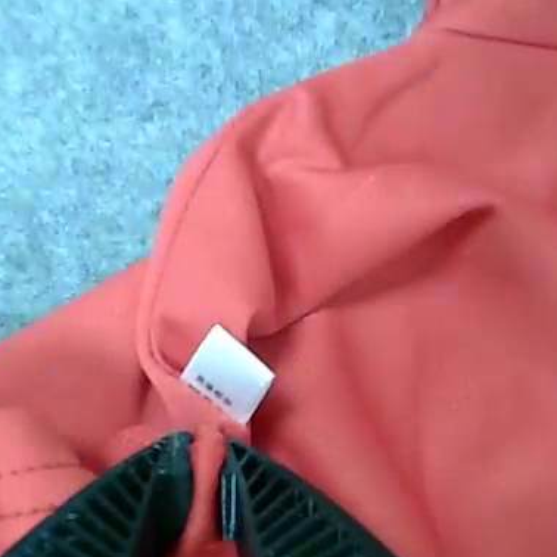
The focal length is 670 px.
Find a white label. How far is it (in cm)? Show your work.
Position in the image: (226, 376)
Opposite edges: (210, 399), (249, 350)
Apparent size = √((249 - 210)² + (399 - 350)²) = 63 px
Real size ≈ 1.3 cm
Distance = focal length · real size / apparent size = 670 · 1.3 / 63 = 13.8 cm
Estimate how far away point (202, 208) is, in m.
0.134
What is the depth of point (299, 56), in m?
0.141
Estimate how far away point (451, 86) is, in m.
0.141
